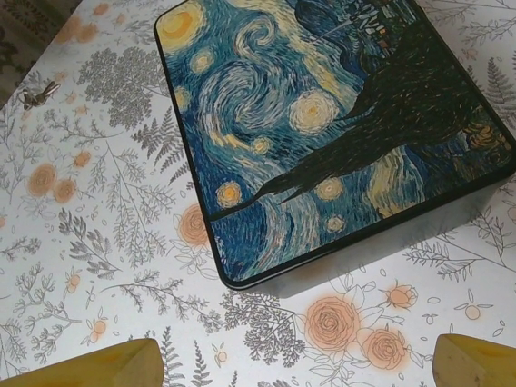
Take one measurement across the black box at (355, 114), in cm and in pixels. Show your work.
Real size ≈ 18.0 cm
Endpoints: (189, 160), (474, 83)
Size in pixels = √((474 - 189)² + (160 - 83)²) = 295 px
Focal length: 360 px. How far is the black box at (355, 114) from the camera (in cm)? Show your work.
Depth = focal length · real size / size in pixels = 360 · 18.0 / 295 = 22.0 cm
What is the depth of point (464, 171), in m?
0.186
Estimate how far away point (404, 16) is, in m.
0.224
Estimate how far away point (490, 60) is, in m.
0.291
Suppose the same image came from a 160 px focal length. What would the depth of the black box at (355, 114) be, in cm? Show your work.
Depth = focal length · real size / size in pixels = 160 · 18.0 / 295 = 9.8 cm
